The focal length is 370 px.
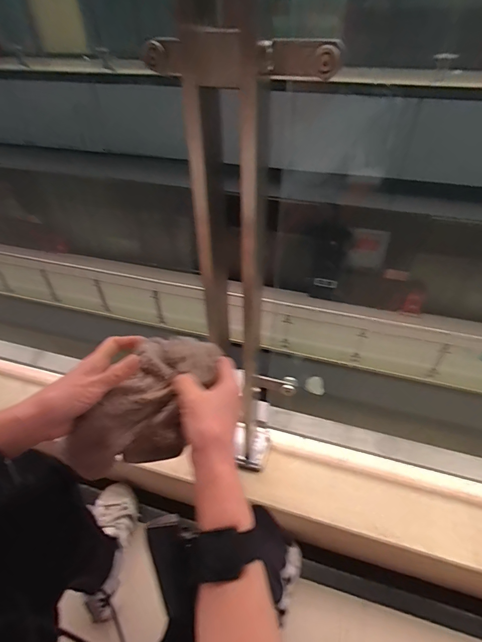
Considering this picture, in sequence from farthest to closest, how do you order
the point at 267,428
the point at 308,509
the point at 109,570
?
the point at 267,428 > the point at 308,509 > the point at 109,570

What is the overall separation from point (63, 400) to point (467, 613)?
2.867 feet

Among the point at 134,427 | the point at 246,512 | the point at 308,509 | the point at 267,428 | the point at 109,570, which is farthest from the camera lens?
the point at 267,428

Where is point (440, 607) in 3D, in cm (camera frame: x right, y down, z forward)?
(39.9, 57.5, 73.4)

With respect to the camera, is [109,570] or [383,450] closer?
[109,570]

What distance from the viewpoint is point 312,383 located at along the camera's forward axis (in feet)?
2.118

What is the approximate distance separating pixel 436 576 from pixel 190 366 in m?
0.633

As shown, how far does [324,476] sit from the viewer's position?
0.759 meters

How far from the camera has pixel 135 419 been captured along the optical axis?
15.16 inches

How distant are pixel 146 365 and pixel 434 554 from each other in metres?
0.628

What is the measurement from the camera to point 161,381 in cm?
39.8

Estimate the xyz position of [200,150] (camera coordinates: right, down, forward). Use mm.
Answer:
(-41, -170, 363)

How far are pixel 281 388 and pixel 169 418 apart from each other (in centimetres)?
31.3

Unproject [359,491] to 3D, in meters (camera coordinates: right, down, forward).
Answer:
(0.239, 0.343, 0.737)

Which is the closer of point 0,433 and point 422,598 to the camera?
point 0,433

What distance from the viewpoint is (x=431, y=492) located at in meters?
0.731

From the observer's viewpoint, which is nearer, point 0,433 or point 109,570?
point 0,433

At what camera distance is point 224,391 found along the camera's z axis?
1.222 ft

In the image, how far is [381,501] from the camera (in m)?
0.720

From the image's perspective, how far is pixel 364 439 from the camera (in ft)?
2.659

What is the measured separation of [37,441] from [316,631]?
25.29 inches

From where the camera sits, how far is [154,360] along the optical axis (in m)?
0.402

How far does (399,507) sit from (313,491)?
0.540 feet
